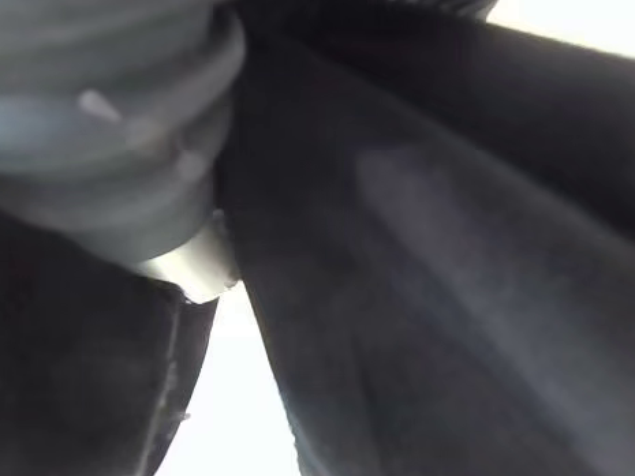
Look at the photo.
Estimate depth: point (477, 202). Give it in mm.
65
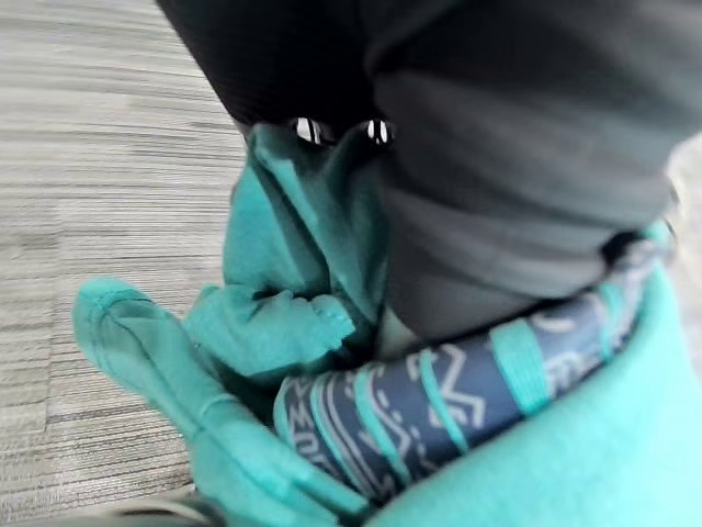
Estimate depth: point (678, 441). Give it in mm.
70
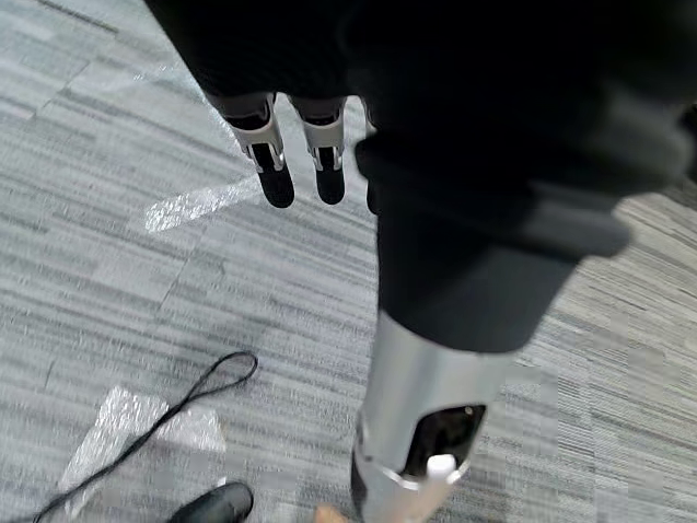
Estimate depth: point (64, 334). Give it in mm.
599
